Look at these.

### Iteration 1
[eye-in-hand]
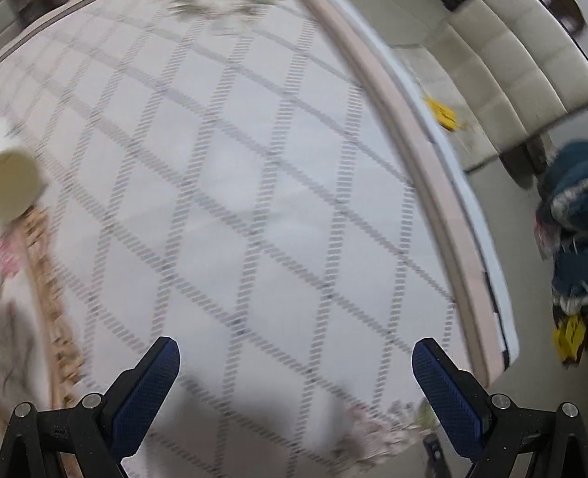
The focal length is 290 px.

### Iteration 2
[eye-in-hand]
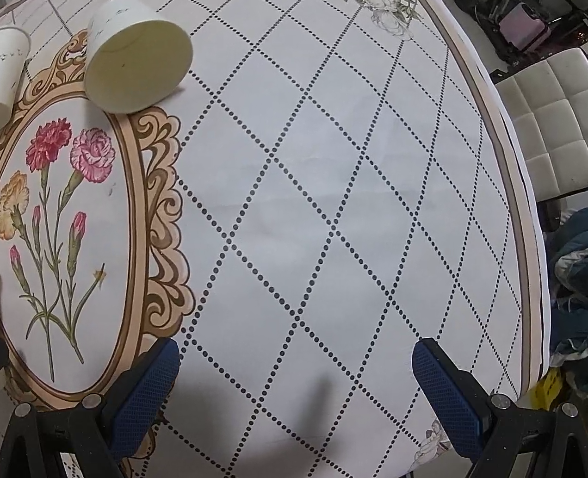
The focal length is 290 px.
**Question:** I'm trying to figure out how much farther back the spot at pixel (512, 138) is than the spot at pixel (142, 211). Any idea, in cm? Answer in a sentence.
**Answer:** The extra depth of the spot at pixel (512, 138) over the spot at pixel (142, 211) is 9.4cm.

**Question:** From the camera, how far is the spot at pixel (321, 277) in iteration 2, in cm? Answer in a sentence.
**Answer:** Measured from the camera, the spot at pixel (321, 277) in iteration 2 is 18.1cm away.

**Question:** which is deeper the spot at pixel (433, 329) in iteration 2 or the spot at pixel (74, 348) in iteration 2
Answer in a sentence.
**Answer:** Of the two, the spot at pixel (433, 329) in iteration 2 and the spot at pixel (74, 348) in iteration 2, the farther is the spot at pixel (433, 329) in iteration 2.

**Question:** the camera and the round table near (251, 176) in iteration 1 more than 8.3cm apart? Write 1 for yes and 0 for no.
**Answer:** 1

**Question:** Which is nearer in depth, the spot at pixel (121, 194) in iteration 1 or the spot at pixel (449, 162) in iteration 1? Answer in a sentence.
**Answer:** Between the spot at pixel (121, 194) in iteration 1 and the spot at pixel (449, 162) in iteration 1, the one that comes first in depth is the spot at pixel (121, 194) in iteration 1.

